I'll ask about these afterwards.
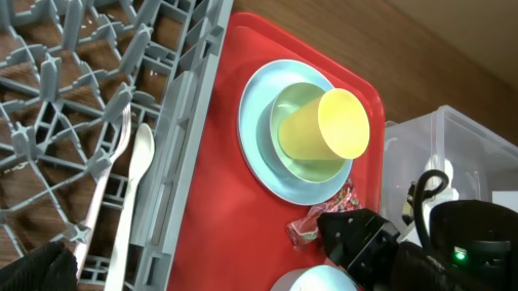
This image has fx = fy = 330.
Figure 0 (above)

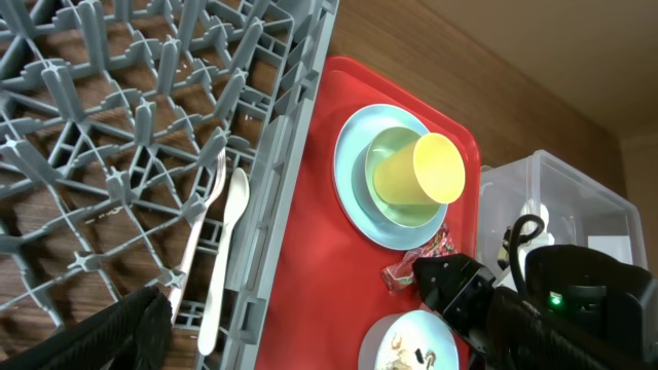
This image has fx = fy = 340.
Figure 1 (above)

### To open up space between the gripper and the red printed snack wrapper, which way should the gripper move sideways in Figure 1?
left

